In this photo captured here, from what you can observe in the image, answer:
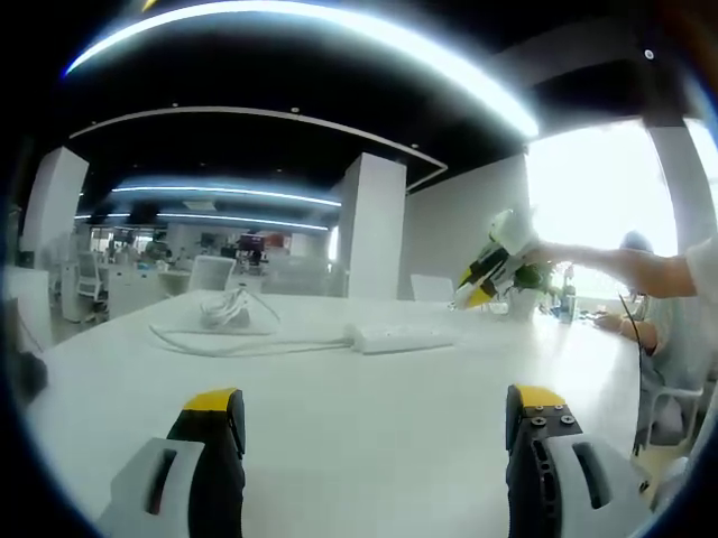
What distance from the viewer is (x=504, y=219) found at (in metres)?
0.31

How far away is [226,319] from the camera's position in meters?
0.36

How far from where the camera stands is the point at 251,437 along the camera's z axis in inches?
4.87

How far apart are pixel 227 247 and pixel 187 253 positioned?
87.4 centimetres

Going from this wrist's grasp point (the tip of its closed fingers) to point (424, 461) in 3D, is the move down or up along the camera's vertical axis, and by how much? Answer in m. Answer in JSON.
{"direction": "down", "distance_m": 0.068}

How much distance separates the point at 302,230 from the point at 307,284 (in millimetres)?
3654

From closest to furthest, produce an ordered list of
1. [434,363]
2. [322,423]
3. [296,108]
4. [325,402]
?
[322,423] → [325,402] → [434,363] → [296,108]

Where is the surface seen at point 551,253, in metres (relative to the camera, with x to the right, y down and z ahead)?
(0.311, -0.047, 0.314)

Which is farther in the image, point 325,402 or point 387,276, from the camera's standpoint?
point 387,276

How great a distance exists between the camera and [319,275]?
1.27m

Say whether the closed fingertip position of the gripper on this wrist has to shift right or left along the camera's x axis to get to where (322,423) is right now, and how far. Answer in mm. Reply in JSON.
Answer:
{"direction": "left", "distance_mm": 34}

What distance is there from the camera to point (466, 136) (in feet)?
6.98

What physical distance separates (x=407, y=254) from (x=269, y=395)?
355.0 cm

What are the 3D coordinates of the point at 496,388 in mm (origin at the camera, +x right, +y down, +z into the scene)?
(149, 124, 227)

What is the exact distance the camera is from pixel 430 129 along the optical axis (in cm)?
217.2

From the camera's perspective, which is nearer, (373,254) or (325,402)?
(325,402)

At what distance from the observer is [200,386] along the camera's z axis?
16.7 centimetres

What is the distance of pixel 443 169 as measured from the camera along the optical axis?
9.457ft

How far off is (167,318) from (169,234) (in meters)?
4.81

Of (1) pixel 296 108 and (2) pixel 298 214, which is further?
(2) pixel 298 214

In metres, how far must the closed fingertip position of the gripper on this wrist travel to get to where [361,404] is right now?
0.10

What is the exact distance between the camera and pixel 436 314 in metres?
0.77

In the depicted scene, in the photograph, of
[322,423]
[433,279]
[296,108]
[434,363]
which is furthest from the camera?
[296,108]

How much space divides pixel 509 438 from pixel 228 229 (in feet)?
16.18

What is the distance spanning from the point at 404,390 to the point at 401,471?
11.8cm

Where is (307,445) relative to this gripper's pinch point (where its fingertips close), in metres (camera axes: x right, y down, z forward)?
(-0.039, 0.061, 0.006)

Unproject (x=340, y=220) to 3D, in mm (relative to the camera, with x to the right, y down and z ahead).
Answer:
(-393, -859, 3232)
